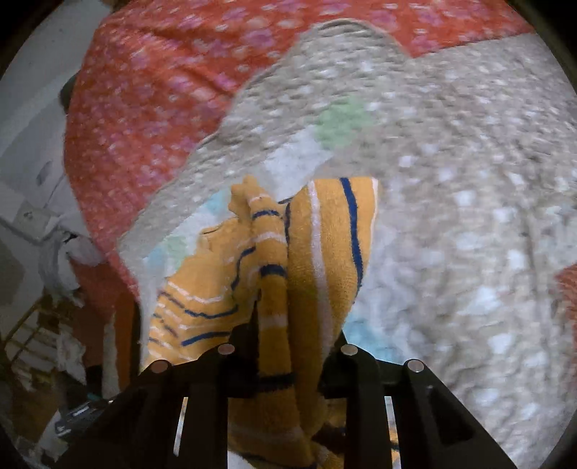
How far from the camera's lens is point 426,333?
110 millimetres

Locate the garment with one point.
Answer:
(309, 259)

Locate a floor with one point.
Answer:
[17, 310]

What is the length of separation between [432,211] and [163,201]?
1.527 ft

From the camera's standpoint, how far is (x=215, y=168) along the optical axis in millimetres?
348

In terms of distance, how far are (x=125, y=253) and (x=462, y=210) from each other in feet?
2.495

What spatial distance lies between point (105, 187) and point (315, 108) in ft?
1.852

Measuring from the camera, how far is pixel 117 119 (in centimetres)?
28.7

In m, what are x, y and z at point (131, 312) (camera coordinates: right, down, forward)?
(-1.164, 0.500, 1.339)

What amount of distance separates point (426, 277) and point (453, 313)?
0.030 metres

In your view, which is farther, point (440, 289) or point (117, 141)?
point (117, 141)

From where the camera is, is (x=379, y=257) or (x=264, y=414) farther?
(x=379, y=257)

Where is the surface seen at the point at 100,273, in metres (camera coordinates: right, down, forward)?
(-1.363, 0.195, 1.209)

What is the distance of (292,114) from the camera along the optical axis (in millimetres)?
258

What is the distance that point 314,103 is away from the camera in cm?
23.9

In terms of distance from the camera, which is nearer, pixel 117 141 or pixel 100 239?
pixel 117 141

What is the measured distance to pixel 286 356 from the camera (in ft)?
0.253

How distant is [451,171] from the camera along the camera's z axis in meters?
0.122

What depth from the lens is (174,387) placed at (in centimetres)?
6.3
